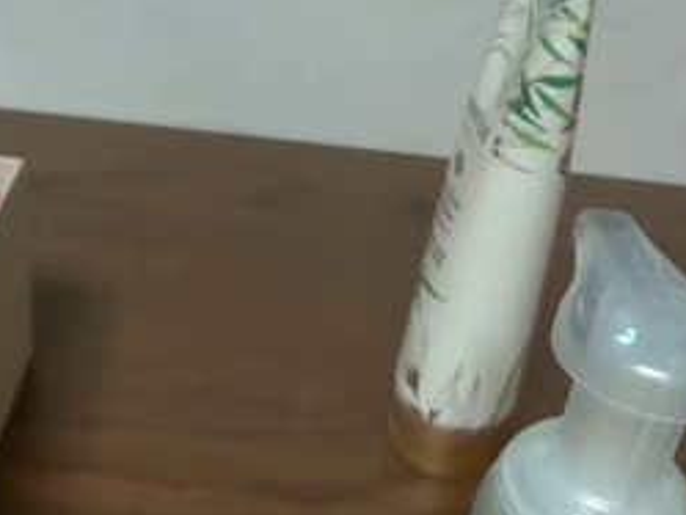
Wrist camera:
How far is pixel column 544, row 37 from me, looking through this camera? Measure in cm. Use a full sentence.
The photo places pixel column 544, row 37 at a depth of 26.4 cm.
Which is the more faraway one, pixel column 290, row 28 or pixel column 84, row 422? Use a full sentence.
From the camera's viewpoint, the farther of pixel column 290, row 28 and pixel column 84, row 422 is pixel column 290, row 28.
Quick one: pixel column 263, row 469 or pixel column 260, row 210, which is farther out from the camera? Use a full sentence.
Between pixel column 260, row 210 and pixel column 263, row 469, the one lying at greater depth is pixel column 260, row 210.
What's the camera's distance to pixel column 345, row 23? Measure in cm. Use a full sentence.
The camera sees pixel column 345, row 23 at a depth of 57.8 cm.
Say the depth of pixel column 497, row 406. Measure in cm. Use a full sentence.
The photo places pixel column 497, row 406 at a depth of 33.9 cm.
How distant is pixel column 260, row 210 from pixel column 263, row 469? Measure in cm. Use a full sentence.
The real-world distance between pixel column 263, row 469 and pixel column 260, row 210 is approximately 21.3 cm.
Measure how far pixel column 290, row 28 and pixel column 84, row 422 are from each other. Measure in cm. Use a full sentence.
A straight line from pixel column 290, row 28 to pixel column 84, row 422 would be 31.7 cm long.
